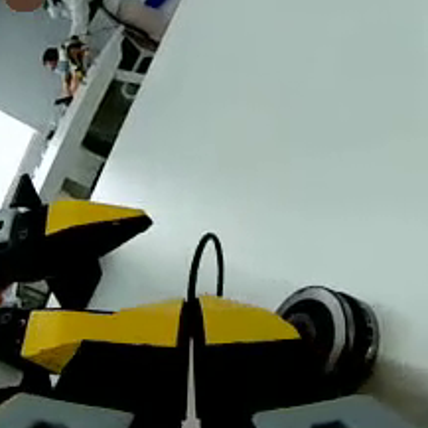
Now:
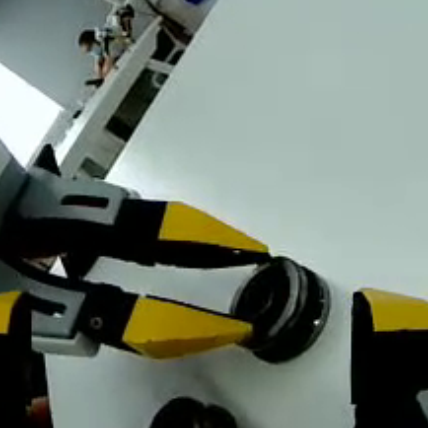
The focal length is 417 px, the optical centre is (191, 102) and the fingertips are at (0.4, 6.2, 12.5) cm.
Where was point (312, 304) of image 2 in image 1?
[362, 329]
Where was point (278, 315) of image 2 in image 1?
[331, 342]
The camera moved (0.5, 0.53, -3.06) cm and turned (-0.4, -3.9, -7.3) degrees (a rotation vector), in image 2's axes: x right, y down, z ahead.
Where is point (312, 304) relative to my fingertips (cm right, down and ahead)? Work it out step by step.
In image 1: (362, 329)
Lens distortion: too large to triangulate
Depth by eye ≈ 13.9 cm
Right of the camera ≈ 4.6 cm
Down from the camera ≈ 7.6 cm
Offset = (right, down, depth) - fingertips = (4.6, 7.6, 13.9) - (0.4, 6.2, 12.5) = (4.2, 1.4, 1.4) cm
If I closed now, would that point be between the fingertips? maybe
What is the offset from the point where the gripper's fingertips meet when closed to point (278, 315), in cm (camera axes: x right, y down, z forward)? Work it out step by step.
In image 1: (331, 342)
Lens distortion: too large to triangulate
Depth by eye ≈ 13.8 cm
Right of the camera ≈ 3.2 cm
Down from the camera ≈ 7.9 cm
Offset = (right, down, depth) - fingertips = (3.2, 7.9, 13.8) - (0.4, 6.2, 12.5) = (2.8, 1.7, 1.3) cm
If I closed now, would that point be between the fingertips? maybe
